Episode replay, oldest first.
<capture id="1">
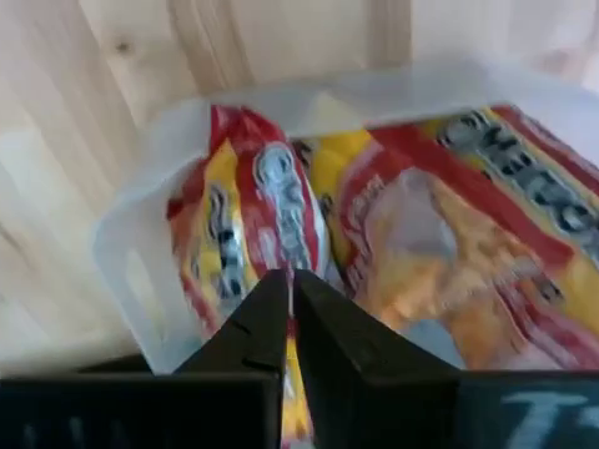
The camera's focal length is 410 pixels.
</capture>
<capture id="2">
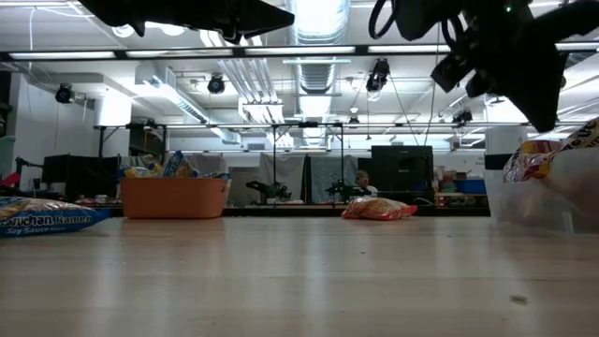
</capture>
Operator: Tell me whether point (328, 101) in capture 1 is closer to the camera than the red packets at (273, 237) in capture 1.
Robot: No
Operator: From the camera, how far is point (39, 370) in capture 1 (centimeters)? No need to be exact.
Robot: 28
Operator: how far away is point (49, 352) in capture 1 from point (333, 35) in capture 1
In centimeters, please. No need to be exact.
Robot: 27
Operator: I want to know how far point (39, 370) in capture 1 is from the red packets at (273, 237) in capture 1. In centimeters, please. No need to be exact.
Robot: 25
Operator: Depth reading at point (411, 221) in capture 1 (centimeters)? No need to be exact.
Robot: 15
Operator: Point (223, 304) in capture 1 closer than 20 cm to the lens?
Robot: Yes
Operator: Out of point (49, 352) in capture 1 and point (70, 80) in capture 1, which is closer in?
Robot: point (70, 80) in capture 1
